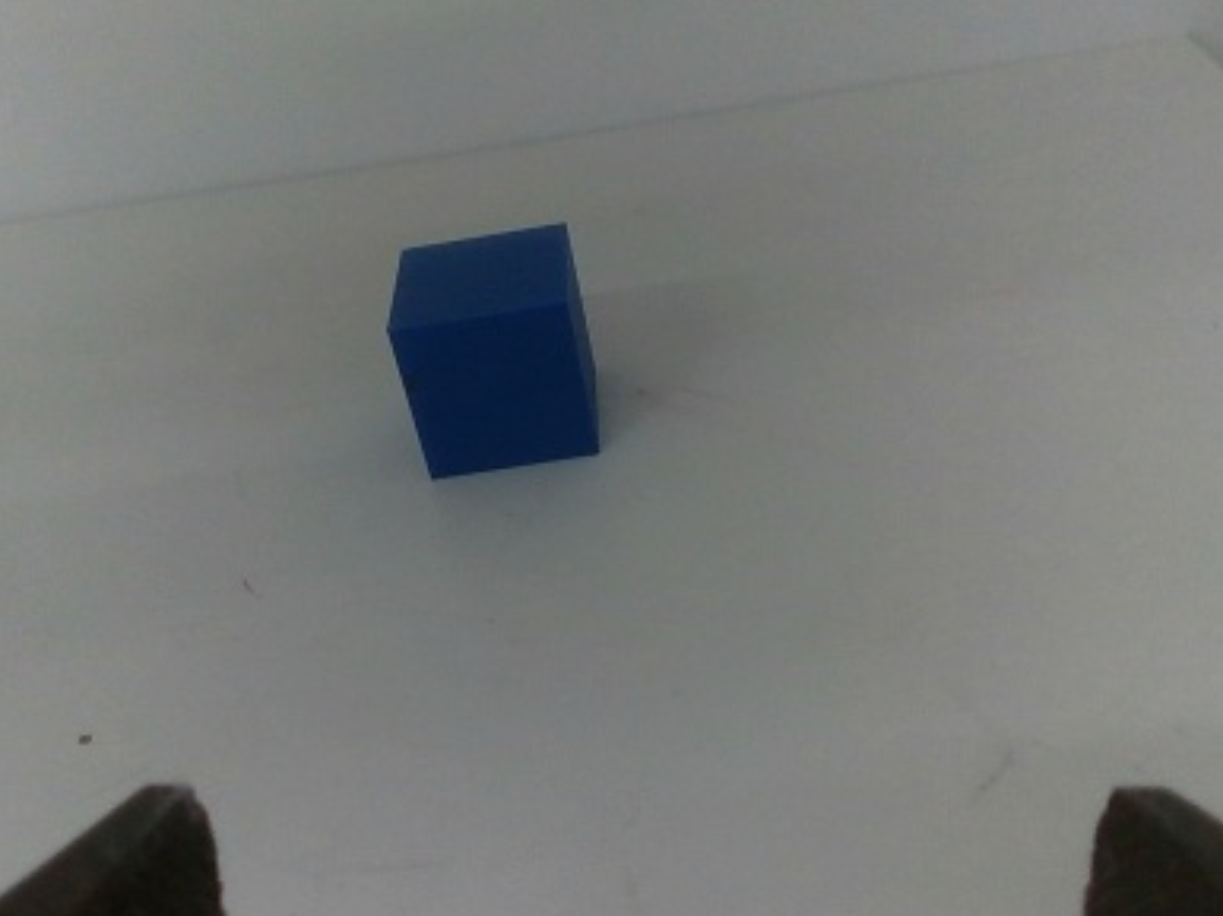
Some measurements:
Width of the blue cube please. [inches] -> approx. 2.1 inches
